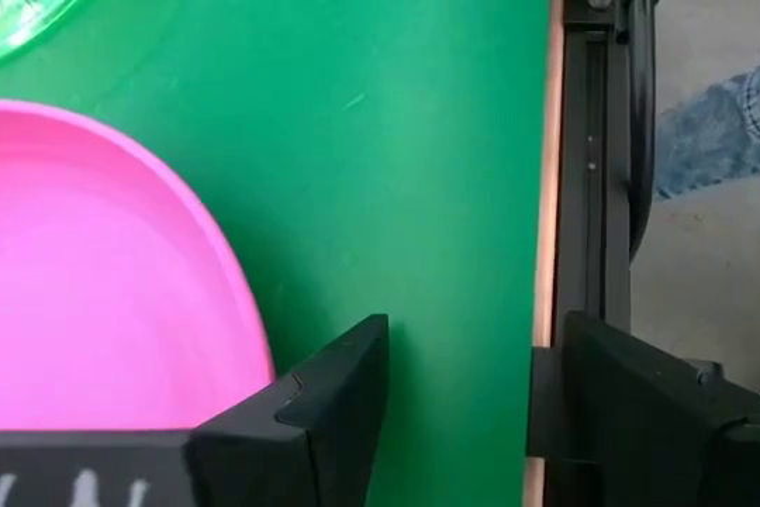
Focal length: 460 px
fingertip line-up move for the pink plate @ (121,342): Left: 0.090 m, then down: 0.005 m
end effector to the pink plate axial: 0.006 m
